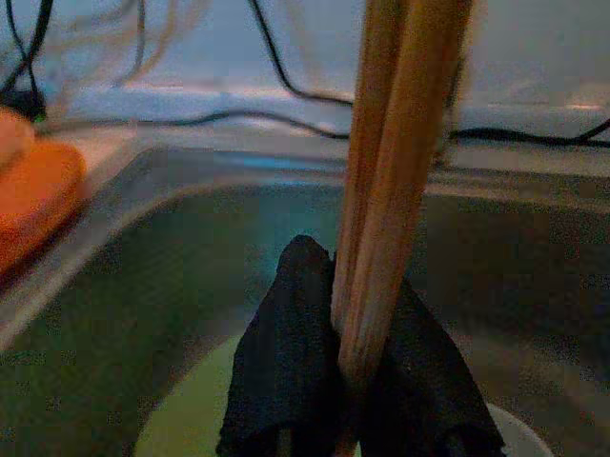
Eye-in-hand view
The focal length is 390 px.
Comparing how far the spot at (x=222, y=320) and the chopsticks seen at (x=400, y=190) are from the camera, the farther is the spot at (x=222, y=320).
When the spot at (x=32, y=305) and the spot at (x=339, y=345) are compared by camera distance, the farther is the spot at (x=32, y=305).
The range from the camera to the spot at (x=52, y=94) is 39.7 centimetres.
Comparing the spot at (x=509, y=214) with the spot at (x=490, y=147), the object at greater depth is the spot at (x=490, y=147).
Along the camera's viewing axis, the spot at (x=243, y=132) is 38.9 centimetres out.
The straight-line distance between the spot at (x=222, y=320) and the chopsticks seen at (x=400, y=190) is 35.7 centimetres.
